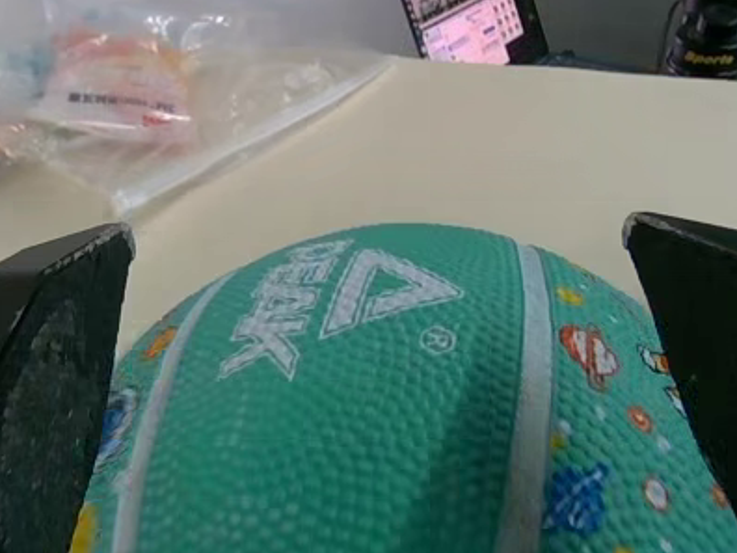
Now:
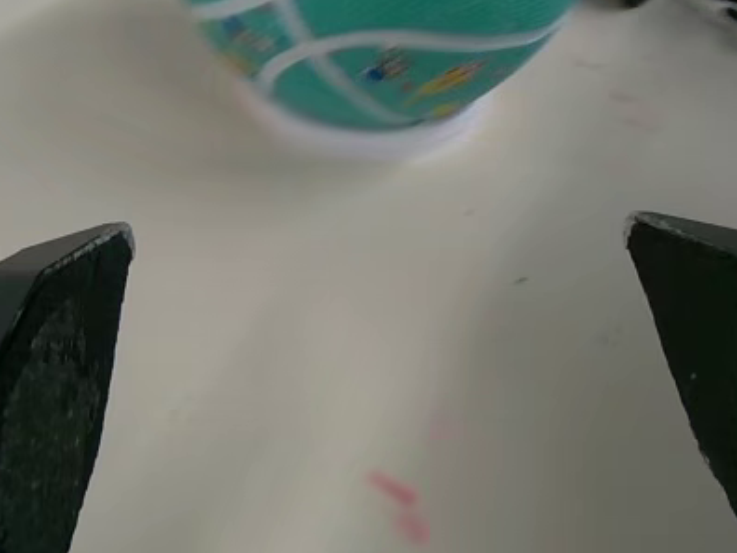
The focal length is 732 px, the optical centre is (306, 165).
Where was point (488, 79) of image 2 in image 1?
out of view
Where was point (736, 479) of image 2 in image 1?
on the gripper
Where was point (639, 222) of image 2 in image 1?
on the gripper
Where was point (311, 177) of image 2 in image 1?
out of view
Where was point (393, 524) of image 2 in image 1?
out of view
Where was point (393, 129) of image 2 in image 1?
out of view
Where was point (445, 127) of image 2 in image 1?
out of view
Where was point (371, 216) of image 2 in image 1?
out of view
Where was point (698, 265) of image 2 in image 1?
on the gripper
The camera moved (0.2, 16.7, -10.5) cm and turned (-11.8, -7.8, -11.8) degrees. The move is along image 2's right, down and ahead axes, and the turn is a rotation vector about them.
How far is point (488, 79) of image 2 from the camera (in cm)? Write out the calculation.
In image 1: out of view, so can't triangulate
Depth by eye ≈ 26.7 cm
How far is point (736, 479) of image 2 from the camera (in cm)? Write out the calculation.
In image 1: it moves with the camera, so can't triangulate
Depth by eye ≈ 7.7 cm
